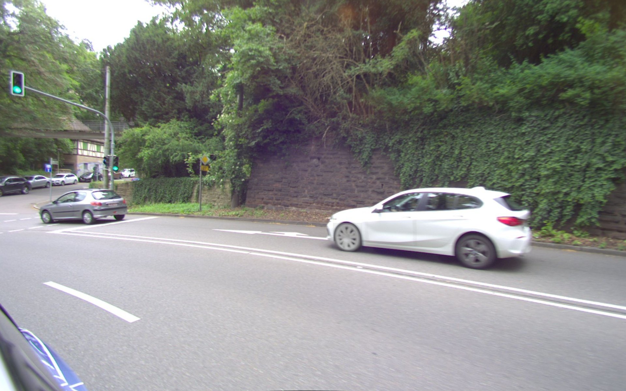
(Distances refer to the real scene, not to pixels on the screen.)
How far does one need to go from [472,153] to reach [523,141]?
1369 mm

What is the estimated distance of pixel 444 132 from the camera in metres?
10.7

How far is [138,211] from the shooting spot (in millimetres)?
14178

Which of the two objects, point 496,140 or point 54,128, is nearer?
point 496,140

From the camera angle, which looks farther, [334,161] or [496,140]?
[334,161]

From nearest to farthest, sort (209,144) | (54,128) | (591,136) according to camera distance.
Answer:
(591,136), (209,144), (54,128)

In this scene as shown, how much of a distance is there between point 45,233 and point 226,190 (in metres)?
7.85

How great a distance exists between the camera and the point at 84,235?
1065 cm

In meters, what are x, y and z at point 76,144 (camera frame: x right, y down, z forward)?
(-35.20, -7.42, 49.45)

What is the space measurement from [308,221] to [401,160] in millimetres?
3999

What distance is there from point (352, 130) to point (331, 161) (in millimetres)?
1557

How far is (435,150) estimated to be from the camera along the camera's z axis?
10.8 meters

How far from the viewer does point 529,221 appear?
5376 mm

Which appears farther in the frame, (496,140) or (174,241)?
(496,140)

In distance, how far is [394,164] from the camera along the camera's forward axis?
1196 centimetres

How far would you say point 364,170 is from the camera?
41.3 feet

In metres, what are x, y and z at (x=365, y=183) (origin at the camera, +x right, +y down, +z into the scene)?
(2.22, -0.42, 12.50)

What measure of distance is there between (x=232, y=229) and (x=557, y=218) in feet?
29.8

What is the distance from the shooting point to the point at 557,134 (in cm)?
864

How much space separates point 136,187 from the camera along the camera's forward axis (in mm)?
21327

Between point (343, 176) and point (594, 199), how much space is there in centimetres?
766

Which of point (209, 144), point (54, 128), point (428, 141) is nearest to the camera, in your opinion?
point (428, 141)

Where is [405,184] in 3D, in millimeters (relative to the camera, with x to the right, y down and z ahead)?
(3421, -350, 11432)
